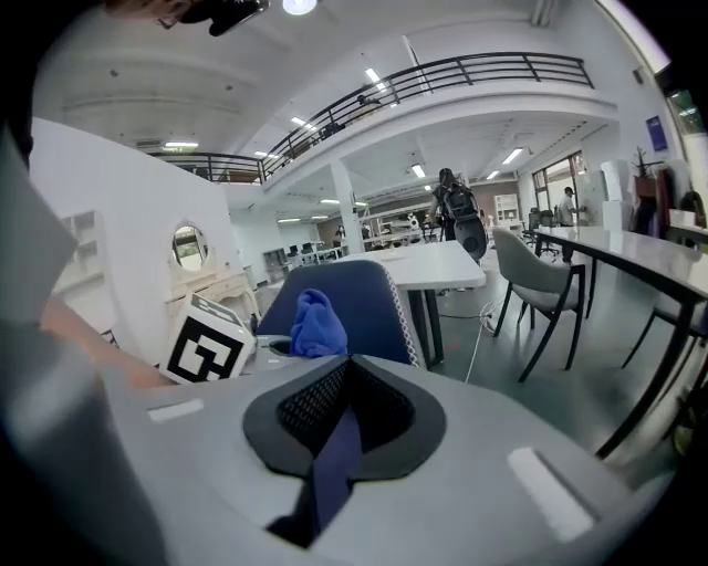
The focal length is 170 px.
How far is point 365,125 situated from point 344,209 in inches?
60.45

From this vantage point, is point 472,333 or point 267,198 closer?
point 472,333

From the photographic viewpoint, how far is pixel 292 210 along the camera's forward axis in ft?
18.97

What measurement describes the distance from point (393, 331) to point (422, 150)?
13.625 feet

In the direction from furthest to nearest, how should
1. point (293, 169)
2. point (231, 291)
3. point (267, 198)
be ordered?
point (267, 198)
point (293, 169)
point (231, 291)

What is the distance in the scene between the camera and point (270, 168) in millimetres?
4019

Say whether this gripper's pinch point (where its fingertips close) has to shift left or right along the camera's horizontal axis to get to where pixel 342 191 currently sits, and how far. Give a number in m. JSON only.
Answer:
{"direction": "left", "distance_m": 0.202}

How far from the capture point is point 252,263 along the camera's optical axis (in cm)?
485.7

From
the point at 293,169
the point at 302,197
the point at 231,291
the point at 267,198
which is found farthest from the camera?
the point at 302,197

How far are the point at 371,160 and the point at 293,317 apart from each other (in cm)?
427.7

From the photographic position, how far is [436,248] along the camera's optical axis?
0.73m

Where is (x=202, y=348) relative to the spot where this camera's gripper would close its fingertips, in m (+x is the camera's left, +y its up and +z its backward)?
(0.111, -0.002, 0.008)

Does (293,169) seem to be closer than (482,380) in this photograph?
No

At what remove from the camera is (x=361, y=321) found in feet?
0.94

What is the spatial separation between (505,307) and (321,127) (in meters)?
4.60

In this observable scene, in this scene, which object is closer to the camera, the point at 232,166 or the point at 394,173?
the point at 232,166

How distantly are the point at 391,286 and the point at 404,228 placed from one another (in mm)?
3051

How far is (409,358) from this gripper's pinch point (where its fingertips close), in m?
0.15

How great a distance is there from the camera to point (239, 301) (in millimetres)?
2110

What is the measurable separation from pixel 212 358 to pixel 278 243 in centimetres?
627.1

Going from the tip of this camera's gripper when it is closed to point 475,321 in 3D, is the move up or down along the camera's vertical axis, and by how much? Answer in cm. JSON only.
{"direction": "down", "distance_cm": 32.2}

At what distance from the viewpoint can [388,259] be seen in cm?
66.5

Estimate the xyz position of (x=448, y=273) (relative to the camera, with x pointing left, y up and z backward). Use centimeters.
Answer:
(-21.1, 1.1, -34.3)

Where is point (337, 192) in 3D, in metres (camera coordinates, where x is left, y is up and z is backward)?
(0.297, 1.635, -2.989)

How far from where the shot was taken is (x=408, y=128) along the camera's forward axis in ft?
6.62

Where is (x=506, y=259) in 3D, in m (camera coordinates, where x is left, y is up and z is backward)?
(-0.744, 0.094, -0.648)

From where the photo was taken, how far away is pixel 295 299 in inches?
15.20
